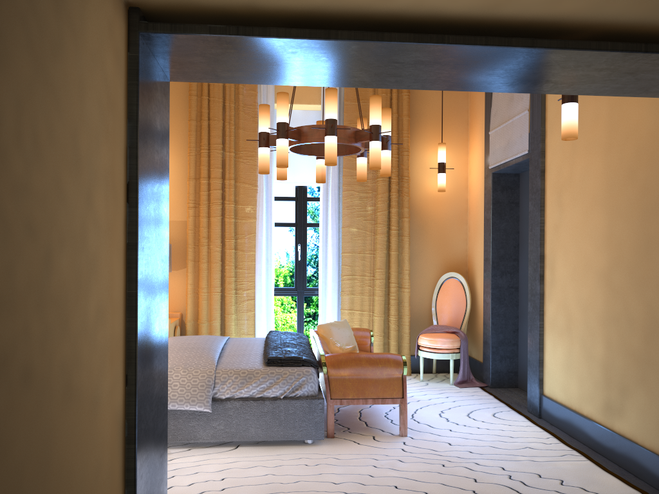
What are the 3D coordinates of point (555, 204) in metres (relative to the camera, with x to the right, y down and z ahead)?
(1.77, -0.43, 4.48)

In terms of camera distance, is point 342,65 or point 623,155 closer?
point 342,65

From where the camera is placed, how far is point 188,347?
171 inches

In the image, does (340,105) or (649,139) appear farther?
(340,105)

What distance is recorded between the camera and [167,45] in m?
2.18

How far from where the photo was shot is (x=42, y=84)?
1318 mm

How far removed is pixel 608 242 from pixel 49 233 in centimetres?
346

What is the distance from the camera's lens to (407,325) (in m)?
6.26

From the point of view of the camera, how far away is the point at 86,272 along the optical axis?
1.63 meters

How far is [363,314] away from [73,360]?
489 centimetres

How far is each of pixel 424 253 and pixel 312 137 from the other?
2.72 meters

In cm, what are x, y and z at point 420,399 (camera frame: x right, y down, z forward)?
(83, 128, 523)

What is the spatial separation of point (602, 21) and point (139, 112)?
69.0 inches

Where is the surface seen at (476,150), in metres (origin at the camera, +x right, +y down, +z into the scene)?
(1.62, -1.20, 6.27)

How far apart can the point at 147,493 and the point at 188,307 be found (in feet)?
12.9

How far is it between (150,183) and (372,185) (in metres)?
4.24

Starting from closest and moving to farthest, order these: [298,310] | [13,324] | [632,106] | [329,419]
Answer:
[13,324], [632,106], [329,419], [298,310]

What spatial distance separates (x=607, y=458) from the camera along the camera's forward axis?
3710 mm

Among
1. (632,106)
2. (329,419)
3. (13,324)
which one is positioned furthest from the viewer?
(329,419)

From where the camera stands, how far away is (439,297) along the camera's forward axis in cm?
635

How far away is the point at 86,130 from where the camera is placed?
1.62 metres

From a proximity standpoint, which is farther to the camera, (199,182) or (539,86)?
(199,182)

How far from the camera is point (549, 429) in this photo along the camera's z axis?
436cm
